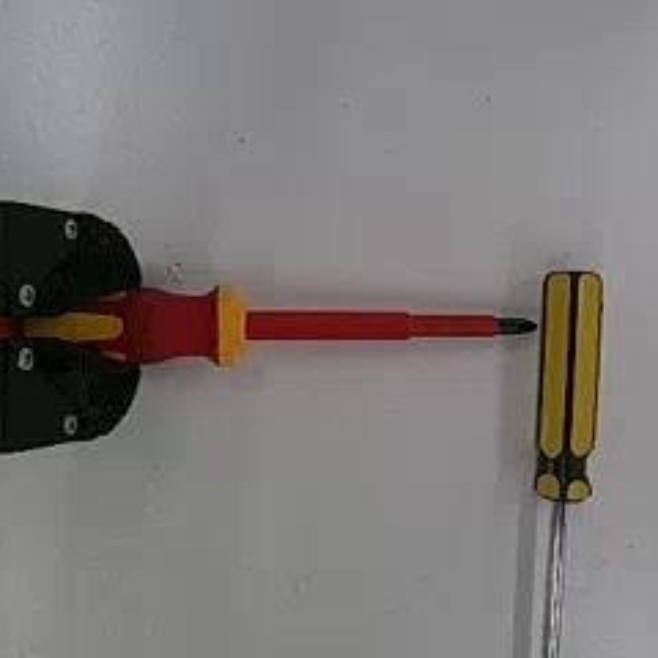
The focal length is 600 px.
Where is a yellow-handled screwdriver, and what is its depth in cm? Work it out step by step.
Position in the image: (574, 289)
Edges: (538, 463), (585, 465)
Apparent span = √((585 - 538)² + (465 - 463)²) = 47 px
Real span ≈ 1.4 cm
Distance = focal length · real span / apparent span = 600 · 1.4 / 47 = 17.9 cm
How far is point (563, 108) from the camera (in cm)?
20.6
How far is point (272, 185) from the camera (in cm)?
19.6
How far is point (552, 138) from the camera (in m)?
0.206
